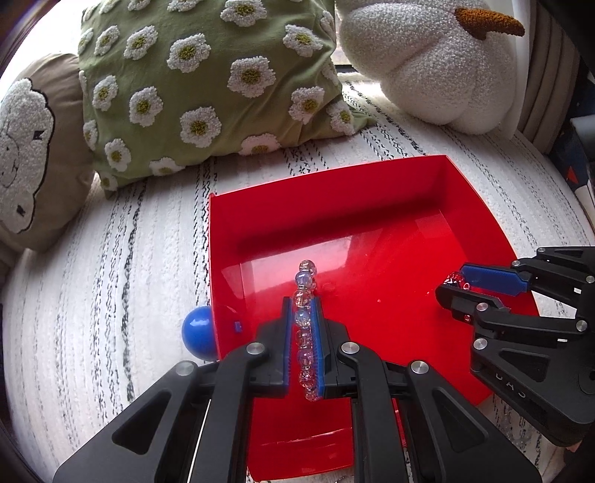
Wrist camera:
<question>Is the red tray near 372,193 in excess of 4.7 inches from the lens?
A: Yes
B: No</question>
<answer>A</answer>
<question>distance the green daisy pillow near 208,86 and pixel 258,420
A: 6.2 inches
B: 11.4 inches
C: 39.0 inches
D: 21.1 inches</question>
<answer>B</answer>
<question>What's the camera depth reading for the blue ball near 197,336?
A: 0.7 inches
B: 2.4 inches
C: 4.5 inches
D: 1.3 inches</question>
<answer>C</answer>
<question>What depth would a depth sensor at the camera report for pixel 258,420?
A: 13.2 inches
B: 22.0 inches
C: 4.8 inches
D: 7.9 inches</question>
<answer>C</answer>
